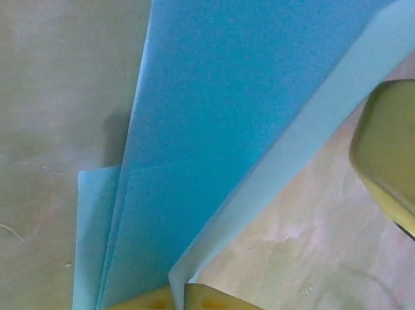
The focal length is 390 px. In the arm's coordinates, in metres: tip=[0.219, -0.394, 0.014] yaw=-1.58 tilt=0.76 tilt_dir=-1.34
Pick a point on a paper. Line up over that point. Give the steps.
Paper: at (259, 50)
Spot straight below the gripper: (183, 280)
Gap right in the image ~ 0.016 m
Gap up in the image ~ 0.053 m
Image right, in the arm's axes = (cos(yaw), sin(yaw)) = (cos(-1.58), sin(-1.58)) = (-0.009, -1.000)
Image up, in the arm's axes = (-sin(yaw), cos(yaw)) = (1.000, -0.009)
Move = gap right * image right + gap up * image up = 0.016 * (-0.009, -1.000) + 0.053 * (1.000, -0.009) = (0.053, -0.016) m
Target = tip + move = (0.219, -0.394) + (0.053, -0.016) = (0.272, -0.410) m
Length of the move = sqrt(0.053**2 + (-0.016)**2) = 0.055 m
Lined up before the move (within 0.02 m)? 0.055 >= 0.02, so no
